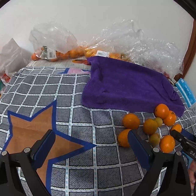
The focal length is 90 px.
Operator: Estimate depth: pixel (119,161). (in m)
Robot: 0.124 meters.
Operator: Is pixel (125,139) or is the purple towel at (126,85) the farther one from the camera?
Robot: The purple towel at (126,85).
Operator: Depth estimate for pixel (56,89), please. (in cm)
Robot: 21.6 centimeters.
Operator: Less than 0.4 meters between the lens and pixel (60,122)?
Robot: Yes.
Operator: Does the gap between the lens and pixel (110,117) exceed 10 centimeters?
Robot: Yes.
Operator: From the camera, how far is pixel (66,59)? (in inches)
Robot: 13.4 inches.
